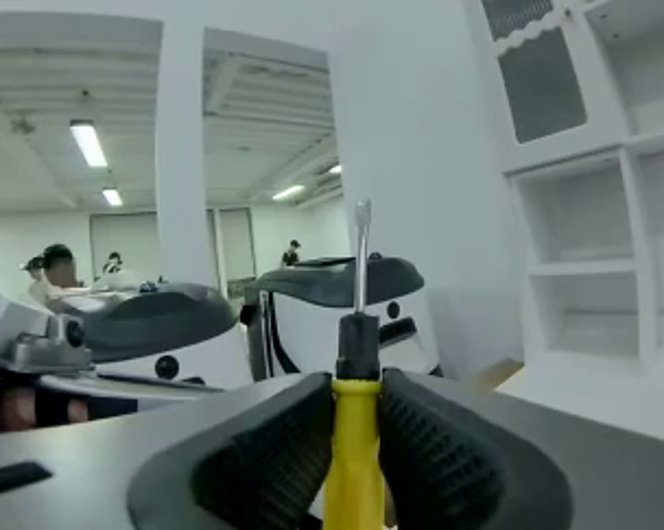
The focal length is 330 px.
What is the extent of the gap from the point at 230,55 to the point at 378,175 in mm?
1506

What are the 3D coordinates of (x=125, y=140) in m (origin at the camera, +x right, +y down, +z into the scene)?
(-2.456, -1.380, 3.355)

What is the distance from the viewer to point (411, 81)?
53.23 inches

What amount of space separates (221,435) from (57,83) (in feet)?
11.16

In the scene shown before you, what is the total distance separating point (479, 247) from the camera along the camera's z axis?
1189mm

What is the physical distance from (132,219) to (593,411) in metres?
6.00

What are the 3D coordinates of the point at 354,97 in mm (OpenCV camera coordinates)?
(128, -976, 1748)

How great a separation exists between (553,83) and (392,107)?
3.224 ft

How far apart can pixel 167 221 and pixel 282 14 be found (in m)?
1.55

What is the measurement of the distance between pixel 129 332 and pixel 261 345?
1.983ft

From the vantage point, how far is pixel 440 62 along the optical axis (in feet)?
3.89

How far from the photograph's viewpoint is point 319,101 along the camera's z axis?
9.995ft

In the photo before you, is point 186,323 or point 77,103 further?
point 77,103

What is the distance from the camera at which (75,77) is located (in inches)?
80.82

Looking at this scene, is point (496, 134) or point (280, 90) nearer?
point (496, 134)

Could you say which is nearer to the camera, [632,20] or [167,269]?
[632,20]

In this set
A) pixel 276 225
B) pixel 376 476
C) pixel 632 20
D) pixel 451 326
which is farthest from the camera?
pixel 276 225

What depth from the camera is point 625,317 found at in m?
0.75

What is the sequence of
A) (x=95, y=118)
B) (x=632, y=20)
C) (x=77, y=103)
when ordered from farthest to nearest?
(x=95, y=118), (x=77, y=103), (x=632, y=20)

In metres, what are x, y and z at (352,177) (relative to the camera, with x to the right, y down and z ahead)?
(0.120, -0.508, 1.866)

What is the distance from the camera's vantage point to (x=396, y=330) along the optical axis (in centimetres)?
107.1

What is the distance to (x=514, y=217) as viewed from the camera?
2.604 ft

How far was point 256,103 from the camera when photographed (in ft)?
9.70
